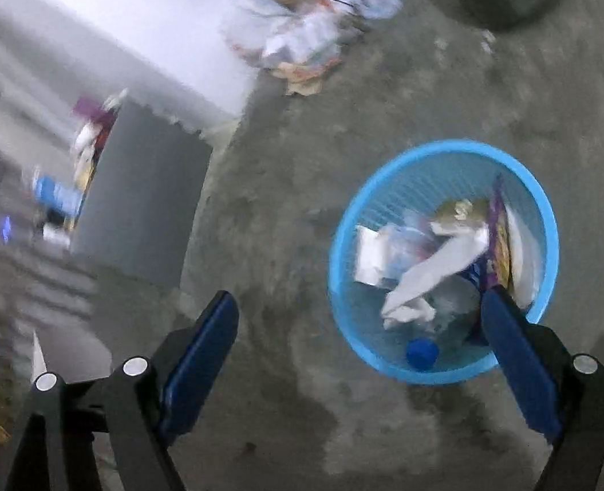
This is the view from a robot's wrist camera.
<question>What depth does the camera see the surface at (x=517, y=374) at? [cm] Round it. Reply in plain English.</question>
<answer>8 centimetres or so.</answer>
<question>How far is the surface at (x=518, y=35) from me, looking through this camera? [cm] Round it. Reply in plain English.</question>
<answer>About 52 centimetres.</answer>
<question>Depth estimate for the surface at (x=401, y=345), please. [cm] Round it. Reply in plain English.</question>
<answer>Somewhere near 37 centimetres.</answer>
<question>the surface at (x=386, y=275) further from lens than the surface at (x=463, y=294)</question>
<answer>yes</answer>
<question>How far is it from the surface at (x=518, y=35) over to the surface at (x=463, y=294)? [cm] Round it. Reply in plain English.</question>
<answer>The distance is about 57 centimetres.</answer>
